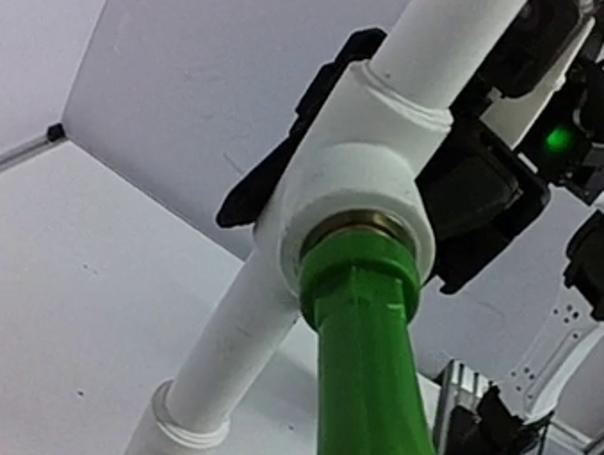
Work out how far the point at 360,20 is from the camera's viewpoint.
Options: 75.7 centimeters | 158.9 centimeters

75.7 centimeters

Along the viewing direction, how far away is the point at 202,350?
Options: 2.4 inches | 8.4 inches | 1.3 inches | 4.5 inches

8.4 inches

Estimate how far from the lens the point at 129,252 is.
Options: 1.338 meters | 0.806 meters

0.806 meters

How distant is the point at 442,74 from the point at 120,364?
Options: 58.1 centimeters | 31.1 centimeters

58.1 centimeters

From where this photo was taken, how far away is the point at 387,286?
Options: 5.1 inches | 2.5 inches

5.1 inches

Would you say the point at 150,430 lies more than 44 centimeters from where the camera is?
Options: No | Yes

No

